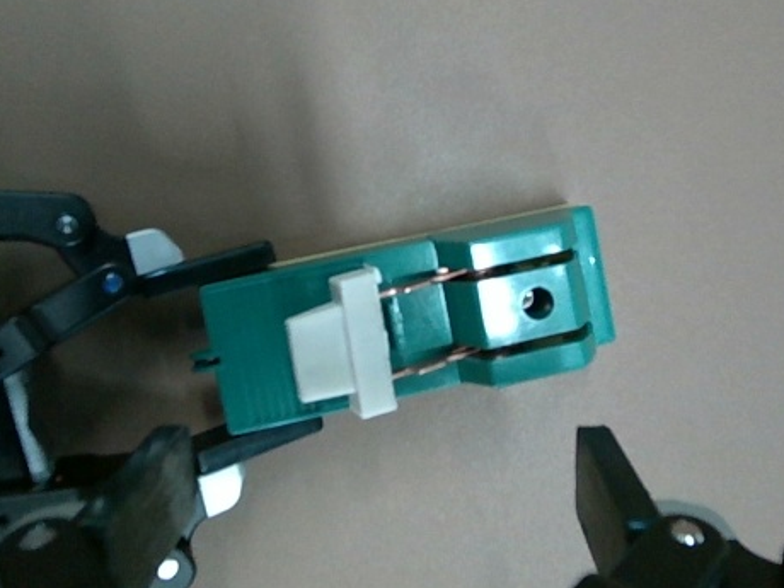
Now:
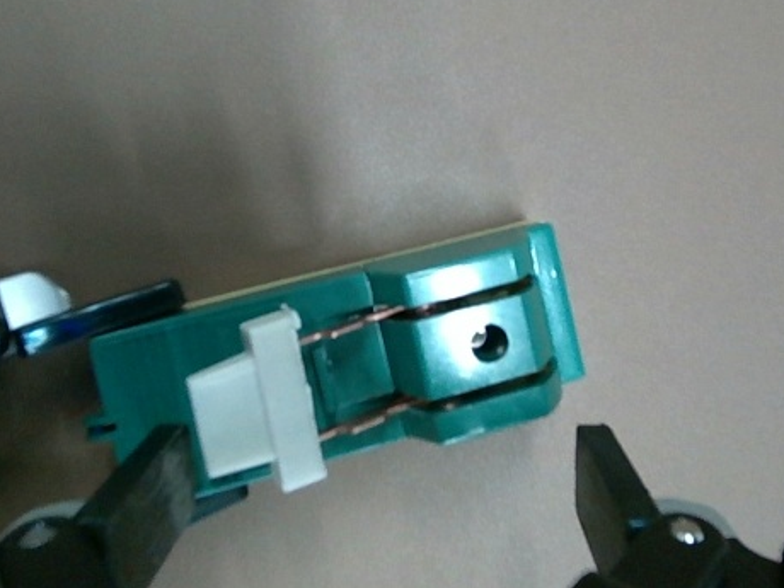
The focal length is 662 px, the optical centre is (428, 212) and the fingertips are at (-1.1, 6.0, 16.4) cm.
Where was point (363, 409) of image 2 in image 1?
[426, 355]
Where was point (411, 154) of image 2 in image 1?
[469, 142]
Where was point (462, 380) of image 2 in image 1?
[514, 333]
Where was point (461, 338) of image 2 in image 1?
[513, 298]
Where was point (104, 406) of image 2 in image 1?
[210, 343]
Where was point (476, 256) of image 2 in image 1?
[527, 230]
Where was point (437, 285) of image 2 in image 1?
[493, 253]
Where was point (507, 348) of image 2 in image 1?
[552, 307]
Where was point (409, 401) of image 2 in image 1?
[467, 351]
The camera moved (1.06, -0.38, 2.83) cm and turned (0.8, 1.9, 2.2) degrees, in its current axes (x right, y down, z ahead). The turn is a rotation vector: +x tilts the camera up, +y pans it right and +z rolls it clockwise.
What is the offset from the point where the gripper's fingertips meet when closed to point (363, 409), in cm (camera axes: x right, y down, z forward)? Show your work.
Same point in image 1: (426, 355)
Lens distortion: small
Without the rotation = (426, 355) rotated by (-0.8, -1.9, -2.2) degrees = (410, 365)
Parallax in x = 410 - 363 = 47 px
Pixels from centre = 410 - 428 = -18 px
Depth = (focal length × move right - pixels from centre × move ahead) / parallax = (662 × 1.06 - (-18) × 2.83) / 47 = (701.72 - (-50.94)) / 47 = 752.66 / 47 = 16.0 cm
Right of the camera = (x - centre x) × depth / focal length = (363 - 428) × 16.0 / 662 = -1.6 cm
Down from the camera = (y - centre y) × depth / focal length = (409 - 212) × 16.0 / 662 = 4.8 cm
Offset = (right, down, depth) - fingertips = (-1.6, 4.8, 16.0) - (-1.1, 6.0, 16.4) = (-0.5, -1.2, -0.4) cm
Between the fingers? maybe
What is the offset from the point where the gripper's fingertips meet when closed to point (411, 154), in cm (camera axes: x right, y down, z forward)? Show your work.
Same point in image 1: (469, 142)
Lens distortion: small
Without the rotation = (469, 142) rotated by (-0.8, -1.9, -2.2) degrees = (444, 150)
Parallax in x = 444 - 411 = 33 px
Pixels from centre = 444 - 428 = 16 px
Depth = (focal length × move right - pixels from centre × move ahead) / parallax = (662 × 1.06 - 16 × 2.83) / 33 = (701.72 - 45.28) / 33 = 656.44 / 33 = 19.9 cm
Right of the camera = (x - centre x) × depth / focal length = (411 - 428) × 19.9 / 662 = -0.5 cm
Down from the camera = (y - centre y) × depth / focal length = (154 - 212) × 19.9 / 662 = -1.7 cm
Offset = (right, down, depth) - fingertips = (-0.5, -1.7, 19.9) - (-1.1, 6.0, 16.4) = (0.6, -7.7, 3.5) cm
Between the fingers? no
